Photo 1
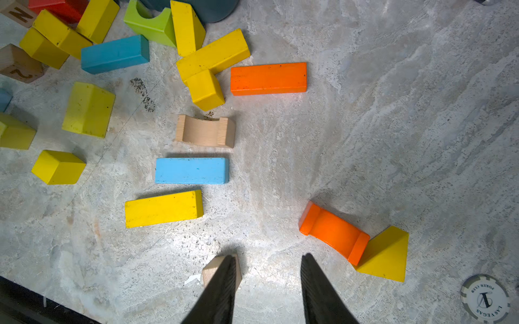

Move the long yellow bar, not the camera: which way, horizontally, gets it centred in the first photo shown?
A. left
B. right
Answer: B
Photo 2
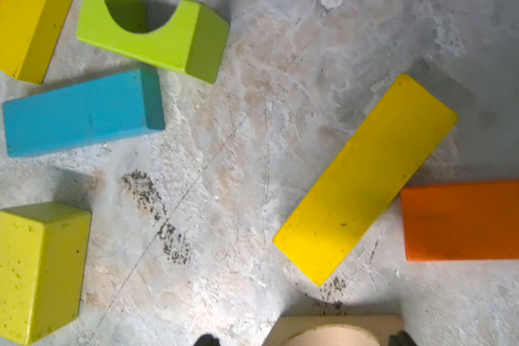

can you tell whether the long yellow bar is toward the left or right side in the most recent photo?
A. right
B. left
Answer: A
